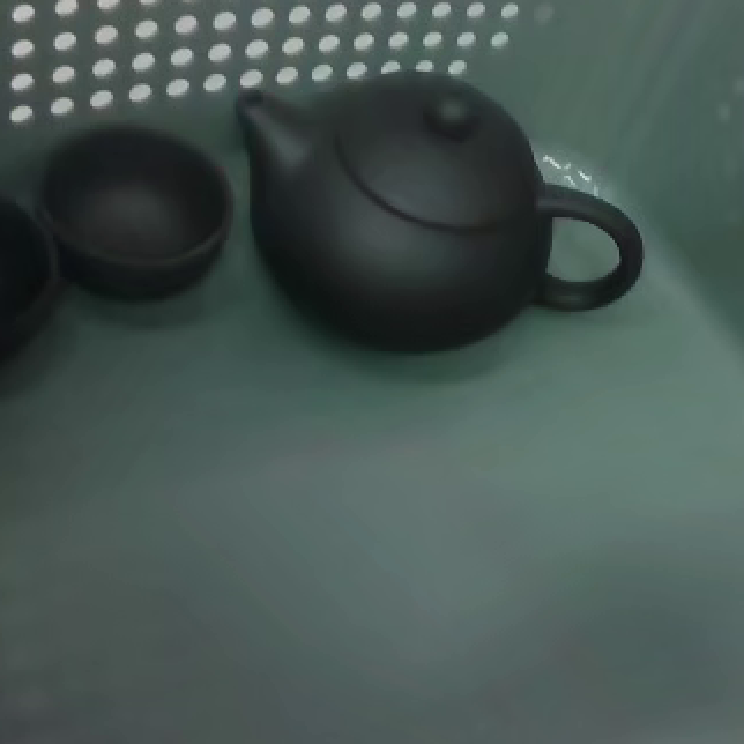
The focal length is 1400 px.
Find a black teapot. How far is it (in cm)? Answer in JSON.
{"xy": [405, 209], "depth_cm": 34.3}
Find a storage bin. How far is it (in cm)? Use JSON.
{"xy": [271, 592], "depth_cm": 31.1}
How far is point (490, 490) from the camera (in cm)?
34.5
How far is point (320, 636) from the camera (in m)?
0.308
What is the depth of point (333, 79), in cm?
37.6
